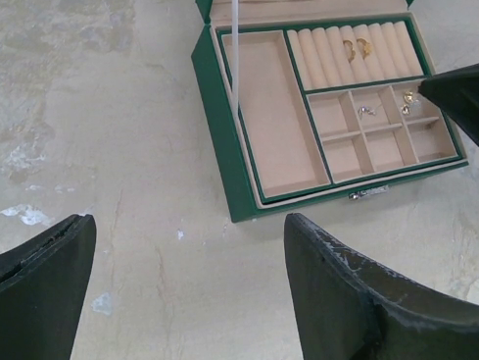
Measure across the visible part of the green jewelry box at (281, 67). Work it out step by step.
True size ≈ 23.8 cm
Edge pixels: (194, 67), (432, 67)
Apparent size = 432 - 194 = 238 px
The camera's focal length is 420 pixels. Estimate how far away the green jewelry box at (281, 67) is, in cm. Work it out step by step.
Distance = focal length * true size / apparent size = 420 * 23.8 / 238 = 42.0 cm
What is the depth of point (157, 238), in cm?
36.4
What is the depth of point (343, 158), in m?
0.38
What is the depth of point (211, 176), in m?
0.39
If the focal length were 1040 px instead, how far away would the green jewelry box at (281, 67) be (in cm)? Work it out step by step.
Distance = focal length * true size / apparent size = 1040 * 23.8 / 238 = 104.0 cm
